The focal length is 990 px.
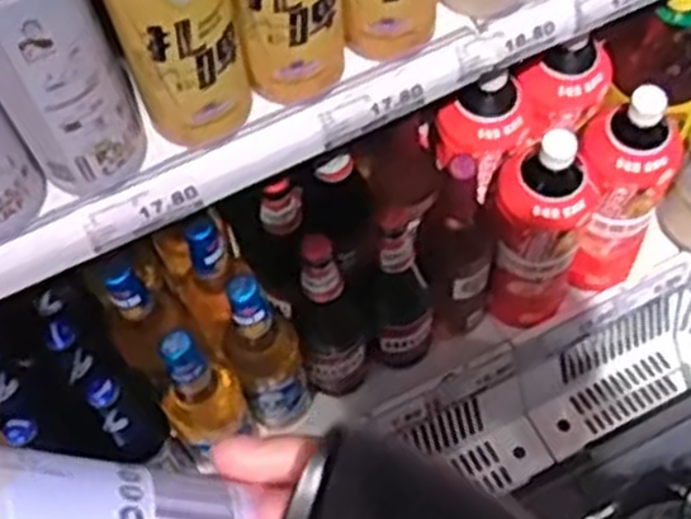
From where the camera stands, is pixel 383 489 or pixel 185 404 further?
pixel 185 404

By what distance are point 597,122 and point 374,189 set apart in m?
0.228

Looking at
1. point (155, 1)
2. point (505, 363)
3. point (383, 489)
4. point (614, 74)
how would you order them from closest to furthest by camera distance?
point (383, 489) → point (155, 1) → point (614, 74) → point (505, 363)

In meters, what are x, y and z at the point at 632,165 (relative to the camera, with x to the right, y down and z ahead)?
(0.260, -0.085, 0.894)

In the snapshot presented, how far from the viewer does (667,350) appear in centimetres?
113.6

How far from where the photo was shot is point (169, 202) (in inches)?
28.91

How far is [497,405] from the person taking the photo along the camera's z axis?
42.91 inches

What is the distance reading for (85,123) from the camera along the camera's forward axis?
650mm

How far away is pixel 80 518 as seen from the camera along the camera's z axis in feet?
0.794

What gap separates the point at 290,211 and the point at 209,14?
0.949 ft

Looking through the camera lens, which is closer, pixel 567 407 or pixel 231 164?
pixel 231 164

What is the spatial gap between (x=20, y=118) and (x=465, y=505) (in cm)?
49.9

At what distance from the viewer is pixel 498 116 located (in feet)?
3.033

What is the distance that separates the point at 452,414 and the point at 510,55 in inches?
16.57

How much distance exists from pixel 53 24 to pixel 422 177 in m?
0.477

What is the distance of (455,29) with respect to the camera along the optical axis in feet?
2.504

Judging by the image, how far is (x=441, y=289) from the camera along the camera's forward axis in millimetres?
969

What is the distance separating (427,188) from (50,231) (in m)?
0.403

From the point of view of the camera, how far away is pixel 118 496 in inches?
9.86

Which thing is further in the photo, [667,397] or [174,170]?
[667,397]

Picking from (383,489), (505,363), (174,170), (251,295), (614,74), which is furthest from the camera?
(505,363)

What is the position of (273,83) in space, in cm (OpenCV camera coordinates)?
(-5.3, -12.9, 71.9)

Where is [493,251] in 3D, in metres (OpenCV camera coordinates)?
(0.145, -0.008, 0.964)
